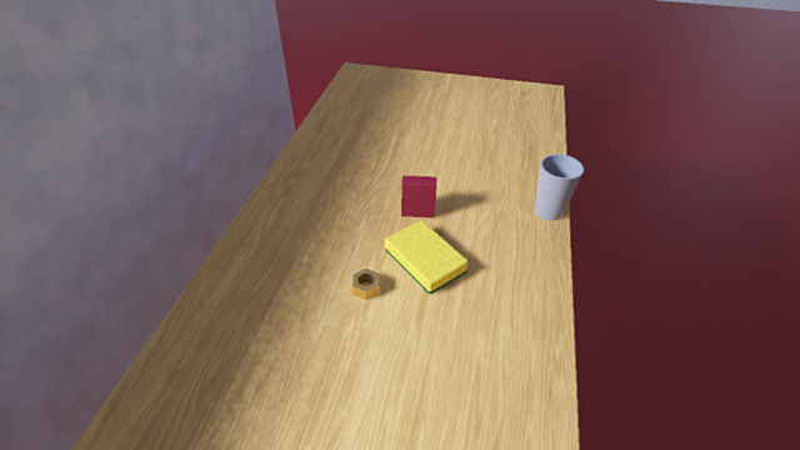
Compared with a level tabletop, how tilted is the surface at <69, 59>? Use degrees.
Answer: around 90 deg
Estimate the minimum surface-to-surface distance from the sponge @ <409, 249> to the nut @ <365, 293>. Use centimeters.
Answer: around 4.4 centimetres
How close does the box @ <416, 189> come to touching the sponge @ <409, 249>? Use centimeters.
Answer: around 3.4 centimetres
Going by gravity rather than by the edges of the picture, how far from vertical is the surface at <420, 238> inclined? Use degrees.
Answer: around 90 deg
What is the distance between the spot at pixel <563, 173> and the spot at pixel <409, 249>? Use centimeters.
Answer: around 29.8 centimetres
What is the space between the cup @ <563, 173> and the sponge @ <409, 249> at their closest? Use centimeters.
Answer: around 18.3 centimetres
